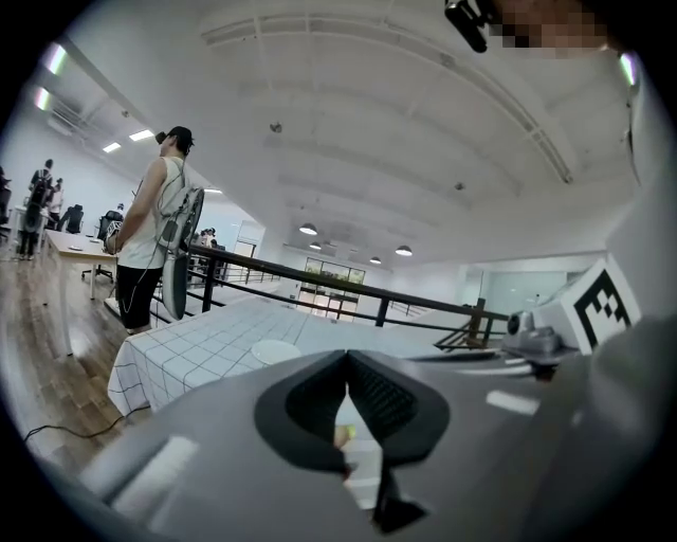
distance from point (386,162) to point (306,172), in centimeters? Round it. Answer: 184 cm.
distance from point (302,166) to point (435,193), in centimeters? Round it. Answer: 308 cm.
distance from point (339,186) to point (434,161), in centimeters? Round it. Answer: 225 cm.
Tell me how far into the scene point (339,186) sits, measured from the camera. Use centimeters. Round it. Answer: 374 cm.
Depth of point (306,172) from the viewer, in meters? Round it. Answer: 3.37 m.
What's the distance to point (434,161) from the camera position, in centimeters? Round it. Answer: 234 cm.
